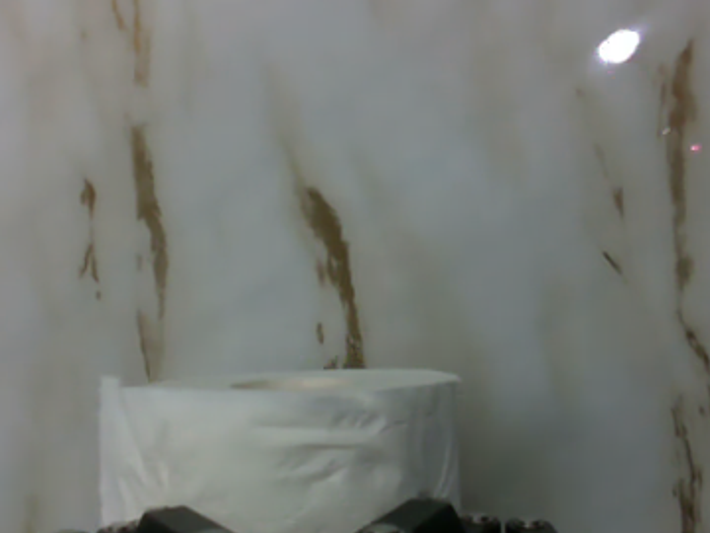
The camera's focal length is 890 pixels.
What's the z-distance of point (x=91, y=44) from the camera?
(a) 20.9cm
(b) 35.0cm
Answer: (b)
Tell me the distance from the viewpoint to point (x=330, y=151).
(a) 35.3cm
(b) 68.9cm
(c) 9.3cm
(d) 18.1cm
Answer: (a)
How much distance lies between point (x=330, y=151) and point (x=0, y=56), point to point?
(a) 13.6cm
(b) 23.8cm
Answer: (a)
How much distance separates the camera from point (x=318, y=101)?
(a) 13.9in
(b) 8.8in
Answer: (a)
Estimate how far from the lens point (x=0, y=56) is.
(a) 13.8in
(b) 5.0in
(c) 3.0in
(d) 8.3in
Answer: (a)
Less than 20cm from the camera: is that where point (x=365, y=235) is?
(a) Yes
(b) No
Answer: (b)
